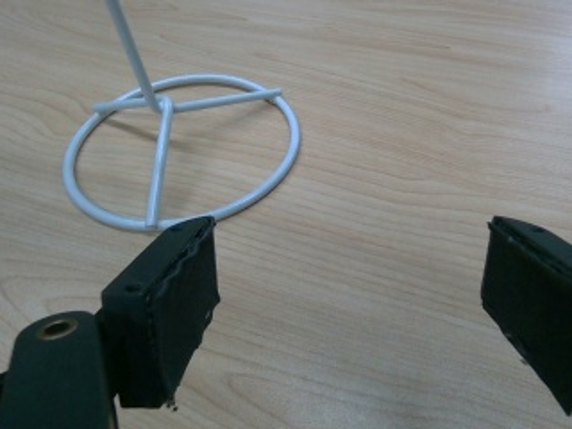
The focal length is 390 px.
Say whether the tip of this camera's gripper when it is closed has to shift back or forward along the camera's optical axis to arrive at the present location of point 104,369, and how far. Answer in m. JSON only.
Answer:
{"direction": "back", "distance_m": 0.054}

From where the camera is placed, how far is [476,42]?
0.976ft

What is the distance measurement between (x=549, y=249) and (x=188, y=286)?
0.241 ft

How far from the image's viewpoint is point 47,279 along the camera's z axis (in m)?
0.18

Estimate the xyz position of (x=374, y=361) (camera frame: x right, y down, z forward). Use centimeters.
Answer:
(3.5, 5.8, 15.0)

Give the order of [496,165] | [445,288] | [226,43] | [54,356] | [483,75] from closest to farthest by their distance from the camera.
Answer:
1. [54,356]
2. [445,288]
3. [496,165]
4. [483,75]
5. [226,43]

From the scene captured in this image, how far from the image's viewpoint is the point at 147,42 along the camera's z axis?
329 millimetres

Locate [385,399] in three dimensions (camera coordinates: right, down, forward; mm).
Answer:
(37, 69, 141)

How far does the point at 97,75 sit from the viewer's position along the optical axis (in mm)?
298

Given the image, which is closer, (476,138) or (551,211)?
(551,211)

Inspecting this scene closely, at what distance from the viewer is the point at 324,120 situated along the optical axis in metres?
0.24

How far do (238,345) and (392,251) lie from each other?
81mm

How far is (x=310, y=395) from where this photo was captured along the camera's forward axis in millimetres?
144

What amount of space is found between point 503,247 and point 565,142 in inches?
7.25

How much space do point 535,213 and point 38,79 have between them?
1.124ft

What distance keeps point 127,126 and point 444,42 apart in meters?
0.24

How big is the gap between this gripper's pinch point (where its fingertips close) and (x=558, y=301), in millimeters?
55

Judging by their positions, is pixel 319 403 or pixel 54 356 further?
pixel 319 403

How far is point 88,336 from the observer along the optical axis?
0.207ft

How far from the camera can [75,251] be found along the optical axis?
0.19 m

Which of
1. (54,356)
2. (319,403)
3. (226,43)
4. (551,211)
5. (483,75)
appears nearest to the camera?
(54,356)

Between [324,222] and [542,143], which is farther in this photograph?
[542,143]

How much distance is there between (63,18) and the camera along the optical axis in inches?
14.39

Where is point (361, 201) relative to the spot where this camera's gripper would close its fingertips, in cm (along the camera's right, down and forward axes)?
(2.2, -1.3, 8.9)

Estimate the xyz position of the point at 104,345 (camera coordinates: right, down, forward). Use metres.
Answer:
(-0.029, 0.021, 0.065)

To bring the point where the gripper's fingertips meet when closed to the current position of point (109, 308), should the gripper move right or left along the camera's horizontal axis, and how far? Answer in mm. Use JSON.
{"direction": "left", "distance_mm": 47}

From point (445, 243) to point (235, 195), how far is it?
0.11m
